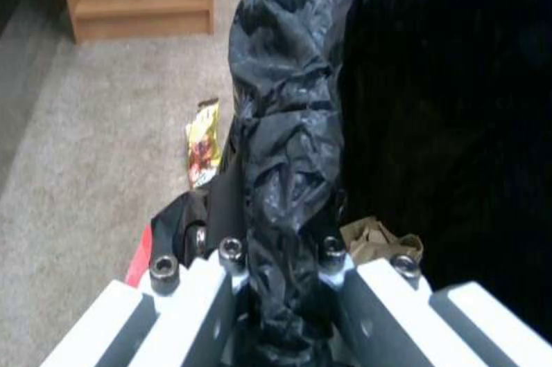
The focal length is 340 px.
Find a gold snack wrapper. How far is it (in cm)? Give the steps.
Location: (204, 154)
Opposite edges: (188, 143), (217, 142)
Apparent span = √((217 − 188)² + (143 − 142)²) = 29 px
Real span ≈ 6.0 cm
Depth = focal length × real span / apparent span = 340 × 6.0 / 29 = 70.3 cm
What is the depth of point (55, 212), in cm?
60.1
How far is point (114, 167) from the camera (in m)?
0.67
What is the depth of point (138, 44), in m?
0.93
